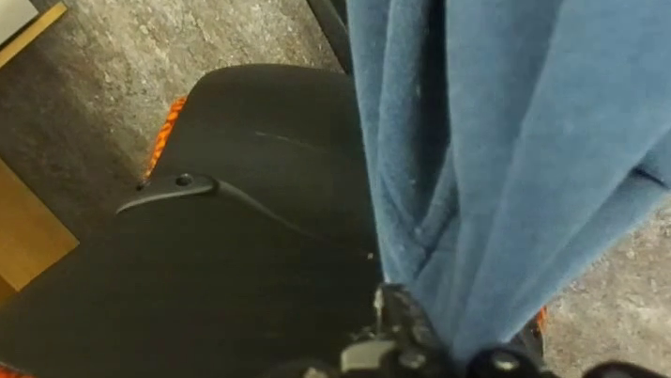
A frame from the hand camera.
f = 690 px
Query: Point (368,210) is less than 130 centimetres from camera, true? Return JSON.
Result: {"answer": true}
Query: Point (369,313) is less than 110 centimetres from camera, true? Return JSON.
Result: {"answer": true}
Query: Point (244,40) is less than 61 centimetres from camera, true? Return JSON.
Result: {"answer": false}
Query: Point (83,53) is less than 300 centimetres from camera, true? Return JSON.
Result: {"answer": true}
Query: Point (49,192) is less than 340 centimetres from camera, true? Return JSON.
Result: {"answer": true}
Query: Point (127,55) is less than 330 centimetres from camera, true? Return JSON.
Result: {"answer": true}
